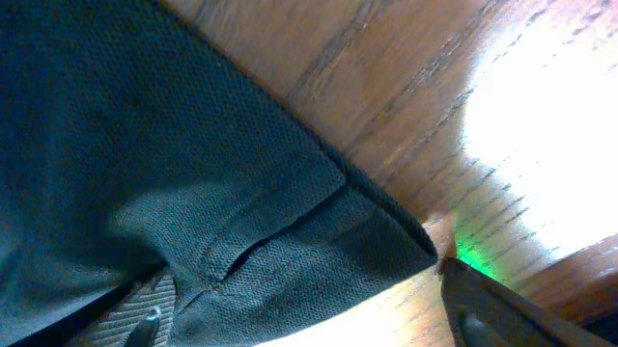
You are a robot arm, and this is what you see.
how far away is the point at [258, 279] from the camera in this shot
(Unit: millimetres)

about 85 millimeters

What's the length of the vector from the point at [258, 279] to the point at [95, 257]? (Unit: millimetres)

about 44 millimeters

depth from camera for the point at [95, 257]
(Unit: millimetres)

about 82 millimeters

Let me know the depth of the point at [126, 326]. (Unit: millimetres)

about 73 millimeters

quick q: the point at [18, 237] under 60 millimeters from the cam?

no

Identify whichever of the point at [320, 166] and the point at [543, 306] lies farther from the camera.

the point at [543, 306]

